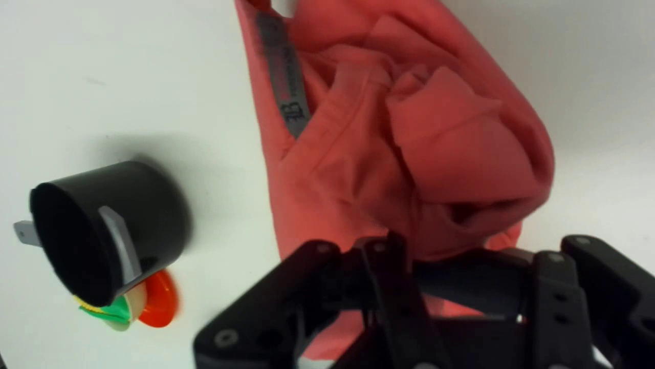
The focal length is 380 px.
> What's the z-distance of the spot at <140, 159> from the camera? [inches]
14.3 in
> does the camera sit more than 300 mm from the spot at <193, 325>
Yes
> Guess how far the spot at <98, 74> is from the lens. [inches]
13.6 in
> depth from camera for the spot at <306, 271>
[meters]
0.113 m
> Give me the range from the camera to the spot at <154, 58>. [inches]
12.2 in
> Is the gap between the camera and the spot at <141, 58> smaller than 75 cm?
Yes
